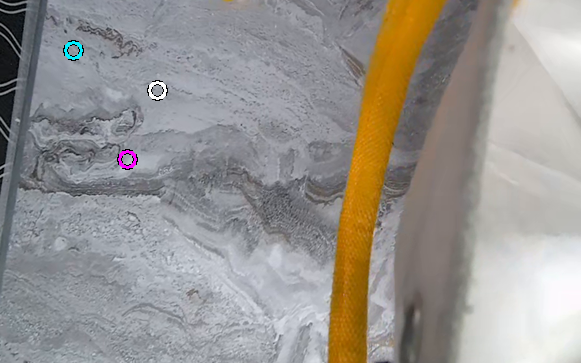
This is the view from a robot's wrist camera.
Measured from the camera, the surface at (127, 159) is 40.4 cm away.
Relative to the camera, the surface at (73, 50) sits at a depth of 45.0 cm.
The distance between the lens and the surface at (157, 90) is 40.3 cm.
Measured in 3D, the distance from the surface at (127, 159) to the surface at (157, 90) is 5.8 cm.
